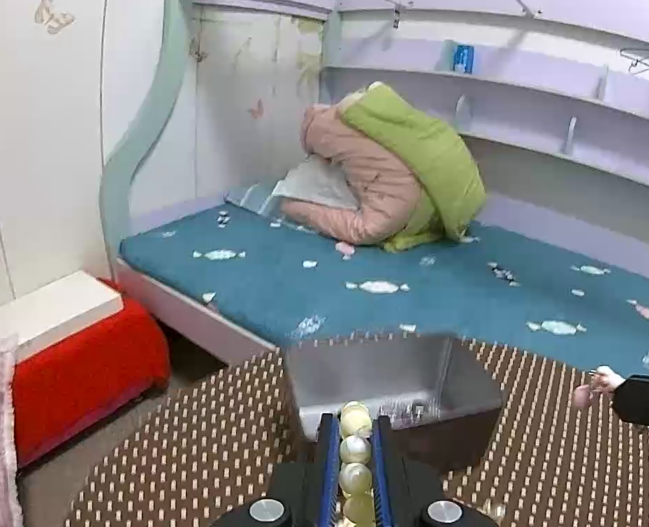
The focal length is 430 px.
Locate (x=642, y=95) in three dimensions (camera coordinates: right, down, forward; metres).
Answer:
(1.146, -0.676, 1.182)

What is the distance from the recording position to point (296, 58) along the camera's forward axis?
1.830m

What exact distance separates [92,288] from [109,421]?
42.2 centimetres

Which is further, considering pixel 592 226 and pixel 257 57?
pixel 257 57

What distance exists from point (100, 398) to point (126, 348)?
170 mm

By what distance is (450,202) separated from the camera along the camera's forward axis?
1.402 m

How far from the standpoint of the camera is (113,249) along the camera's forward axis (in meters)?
1.385

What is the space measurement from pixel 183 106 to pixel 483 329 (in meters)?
1.273

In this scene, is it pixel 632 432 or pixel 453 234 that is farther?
pixel 453 234

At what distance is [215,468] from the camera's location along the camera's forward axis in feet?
0.940

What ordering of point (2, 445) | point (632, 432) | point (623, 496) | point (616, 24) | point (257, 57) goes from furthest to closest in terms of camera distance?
1. point (257, 57)
2. point (616, 24)
3. point (2, 445)
4. point (632, 432)
5. point (623, 496)

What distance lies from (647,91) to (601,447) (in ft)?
4.993

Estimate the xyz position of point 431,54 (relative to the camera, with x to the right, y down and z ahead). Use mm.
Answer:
(440, -918, 1665)

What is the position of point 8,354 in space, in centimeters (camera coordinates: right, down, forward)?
(-82.6, 20.0, 87.4)

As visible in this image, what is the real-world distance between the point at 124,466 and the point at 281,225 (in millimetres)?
1337

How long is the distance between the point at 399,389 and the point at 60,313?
107.7 centimetres

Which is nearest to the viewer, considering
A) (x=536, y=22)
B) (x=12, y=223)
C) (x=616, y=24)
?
(x=12, y=223)

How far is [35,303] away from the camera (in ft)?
3.609

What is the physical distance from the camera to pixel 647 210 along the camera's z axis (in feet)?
4.260

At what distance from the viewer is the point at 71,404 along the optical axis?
1015 millimetres

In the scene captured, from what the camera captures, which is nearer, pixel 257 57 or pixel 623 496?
pixel 623 496

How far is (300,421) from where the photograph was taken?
0.812 feet

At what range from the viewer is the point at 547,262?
1414 millimetres
